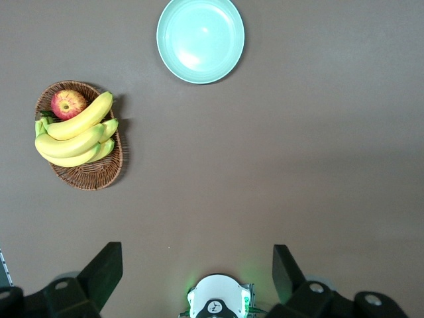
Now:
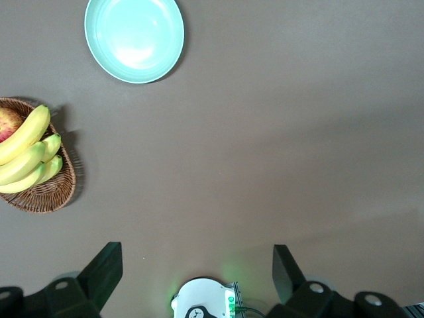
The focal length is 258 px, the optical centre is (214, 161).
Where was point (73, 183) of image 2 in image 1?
[119, 166]
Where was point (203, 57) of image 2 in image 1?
[256, 67]
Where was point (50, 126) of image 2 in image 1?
[110, 112]
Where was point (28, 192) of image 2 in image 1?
[76, 169]
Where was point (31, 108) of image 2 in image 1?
[96, 94]
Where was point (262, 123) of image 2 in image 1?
[301, 134]
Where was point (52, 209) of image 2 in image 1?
[96, 188]
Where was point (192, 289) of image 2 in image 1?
[210, 283]
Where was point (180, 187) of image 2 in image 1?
[215, 183]
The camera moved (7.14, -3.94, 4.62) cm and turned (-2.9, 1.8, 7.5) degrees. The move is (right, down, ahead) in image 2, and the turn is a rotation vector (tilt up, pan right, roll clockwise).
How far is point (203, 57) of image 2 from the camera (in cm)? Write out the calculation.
In image 1: (256, 67)
Lens distortion: small
With the camera's turn undone = (256, 67) rotated by (2.9, -1.8, -7.5) degrees = (235, 48)
Shift in x = 235 − 203 = 32 px
Pixels from centre = 235 − 214 = 21 px
Depth = (focal length × move right − pixels from centre × move ahead) / shift = (258 × 7.14 − 21 × 4.62) / 32 = (1842.12 − 97.02) / 32 = 1745.1 / 32 = 54.5 cm
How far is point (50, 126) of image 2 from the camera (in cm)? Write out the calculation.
In image 1: (110, 112)
Lens distortion: small
With the camera's turn undone = (110, 112) rotated by (2.9, -1.8, -7.5) degrees = (93, 113)
Shift in x = 93 − 50 = 43 px
Pixels from centre = 93 − 214 = -121 px
Depth = (focal length × move right − pixels from centre × move ahead) / shift = (258 × 7.14 − (-121) × 4.62) / 43 = (1842.12 − (-559.02)) / 43 = 2401.14 / 43 = 55.8 cm
